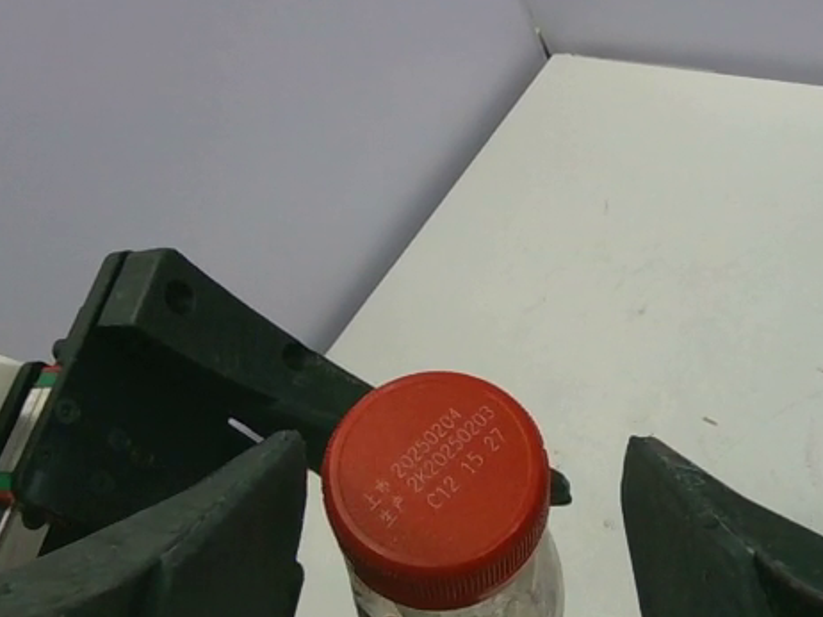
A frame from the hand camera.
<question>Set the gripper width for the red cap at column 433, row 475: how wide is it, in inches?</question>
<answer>About 1.5 inches.</answer>
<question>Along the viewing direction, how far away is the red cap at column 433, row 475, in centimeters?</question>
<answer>Its depth is about 13.0 centimeters.</answer>
